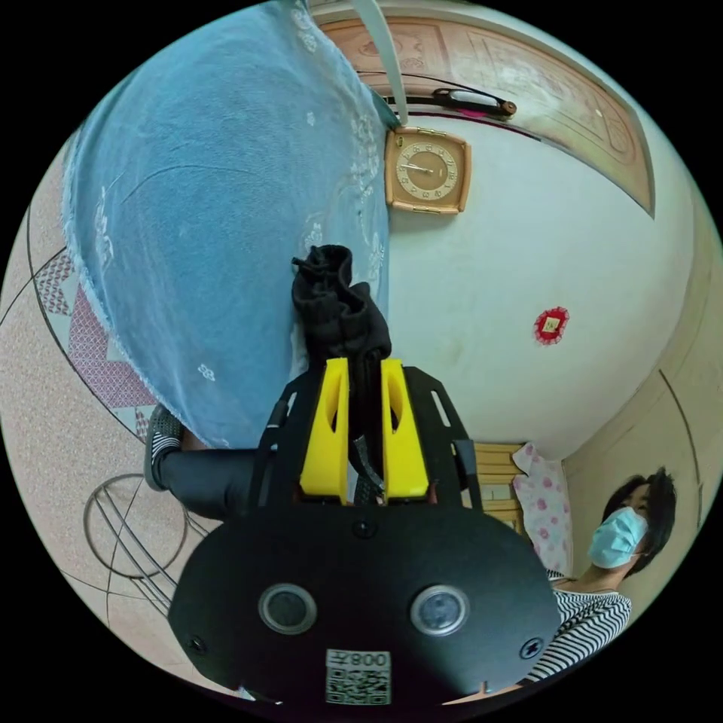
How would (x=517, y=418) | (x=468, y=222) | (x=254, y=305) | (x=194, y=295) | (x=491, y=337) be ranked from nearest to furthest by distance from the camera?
(x=194, y=295)
(x=254, y=305)
(x=468, y=222)
(x=491, y=337)
(x=517, y=418)

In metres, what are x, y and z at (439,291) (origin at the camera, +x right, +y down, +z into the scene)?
(0.564, -0.581, 1.480)

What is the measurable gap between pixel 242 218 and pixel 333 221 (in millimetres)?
309

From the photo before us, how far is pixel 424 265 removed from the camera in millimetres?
1374

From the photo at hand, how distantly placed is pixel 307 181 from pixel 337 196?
173 millimetres

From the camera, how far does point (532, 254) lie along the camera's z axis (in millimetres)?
1083

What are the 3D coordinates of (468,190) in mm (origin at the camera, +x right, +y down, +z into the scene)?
(616, -1053, 904)

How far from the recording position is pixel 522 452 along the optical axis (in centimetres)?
239.2

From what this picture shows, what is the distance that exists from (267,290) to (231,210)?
0.117 meters

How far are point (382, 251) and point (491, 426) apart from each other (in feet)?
8.206

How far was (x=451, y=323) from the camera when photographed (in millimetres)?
1643

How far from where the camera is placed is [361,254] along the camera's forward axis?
70.7 cm

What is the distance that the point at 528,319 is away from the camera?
1423 millimetres

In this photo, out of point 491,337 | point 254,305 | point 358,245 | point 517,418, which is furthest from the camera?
point 517,418

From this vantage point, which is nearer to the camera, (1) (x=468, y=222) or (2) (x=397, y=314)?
(1) (x=468, y=222)

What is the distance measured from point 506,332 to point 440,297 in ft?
2.215

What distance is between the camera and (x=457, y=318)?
1597 mm

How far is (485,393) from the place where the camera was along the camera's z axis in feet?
6.805

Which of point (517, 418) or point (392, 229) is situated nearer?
point (392, 229)

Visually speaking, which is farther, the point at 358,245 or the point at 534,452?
the point at 534,452

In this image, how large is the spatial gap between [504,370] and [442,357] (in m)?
0.670

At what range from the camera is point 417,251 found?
1.320 meters

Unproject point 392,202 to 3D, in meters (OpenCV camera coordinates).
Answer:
(0.165, -0.967, 1.009)
